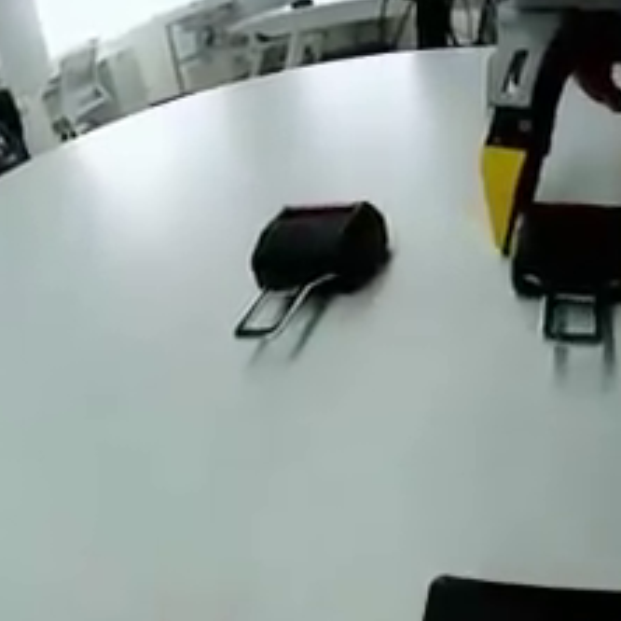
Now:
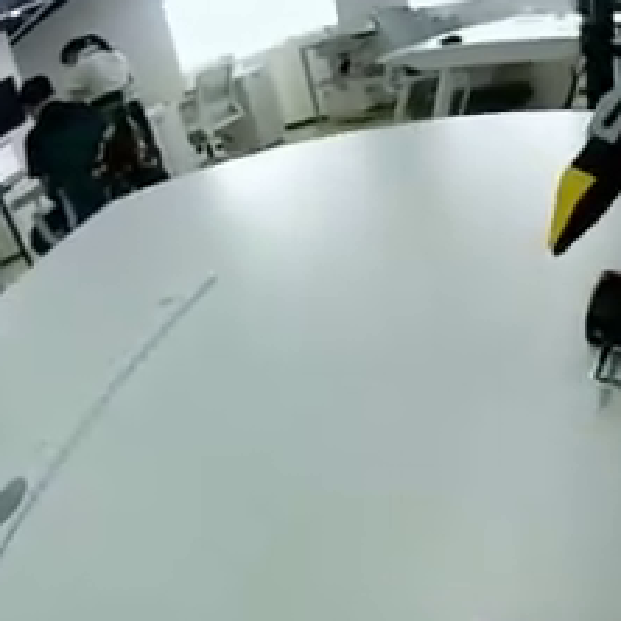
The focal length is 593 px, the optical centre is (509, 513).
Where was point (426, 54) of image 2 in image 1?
[278, 19]
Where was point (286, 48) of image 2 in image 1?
[151, 27]
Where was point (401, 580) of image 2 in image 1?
[38, 580]
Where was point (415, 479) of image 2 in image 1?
[68, 470]
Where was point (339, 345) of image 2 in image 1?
[51, 335]
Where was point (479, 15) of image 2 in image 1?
out of view
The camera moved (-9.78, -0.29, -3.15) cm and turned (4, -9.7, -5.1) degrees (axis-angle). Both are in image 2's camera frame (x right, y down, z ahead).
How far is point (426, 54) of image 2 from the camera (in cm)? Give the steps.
Match in image 1: (278, 19)
Lens distortion: too large to triangulate
Depth by eye ≈ 156.4 cm
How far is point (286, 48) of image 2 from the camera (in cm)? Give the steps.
Match in image 1: (151, 27)
Lens distortion: too large to triangulate
Depth by eye ≈ 316.2 cm
